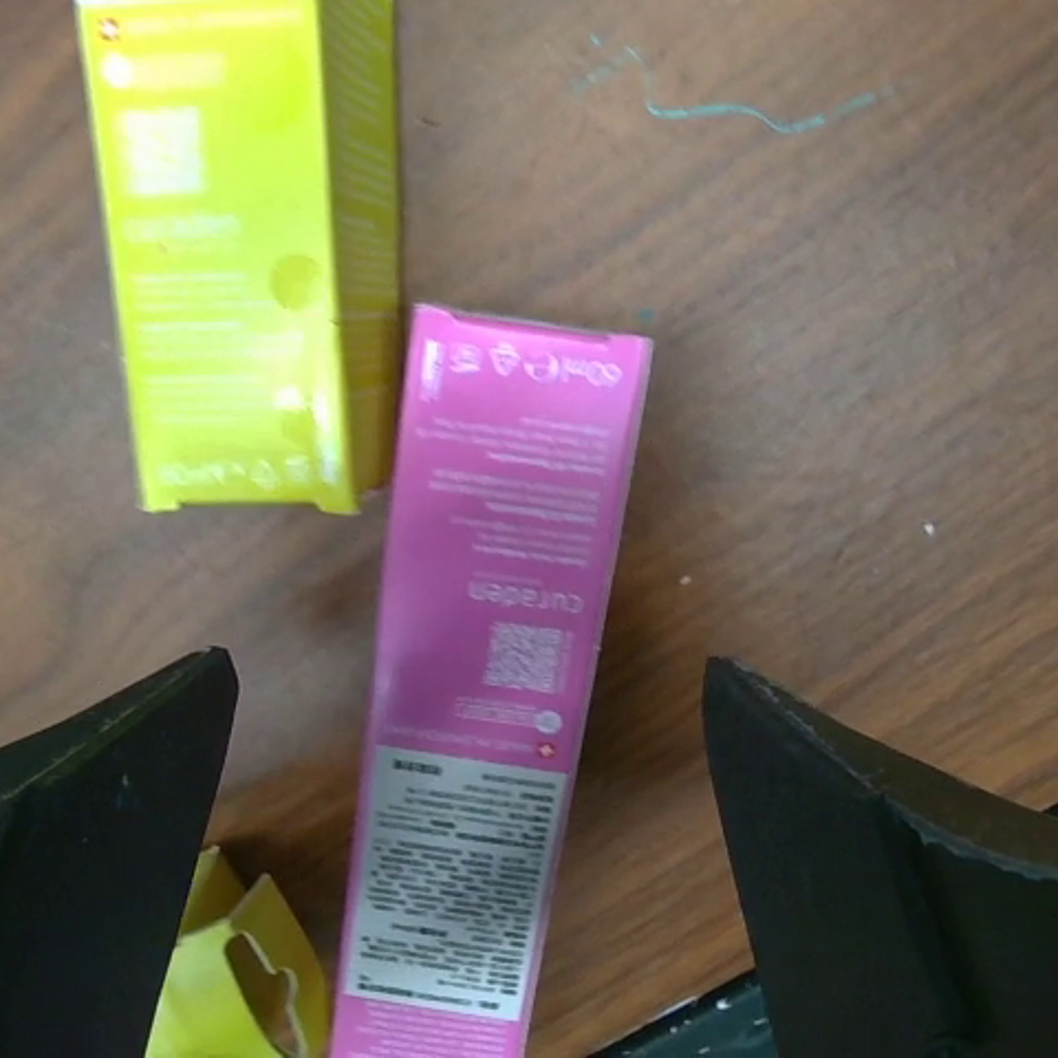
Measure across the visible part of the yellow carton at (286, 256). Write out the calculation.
Actual size ≈ 4.8 cm
Edge pixels: (111, 256), (400, 256)
Apparent size = 400 − 111 = 289 px
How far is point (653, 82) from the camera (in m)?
0.151
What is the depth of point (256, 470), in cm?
13.6
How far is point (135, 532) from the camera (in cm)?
17.5
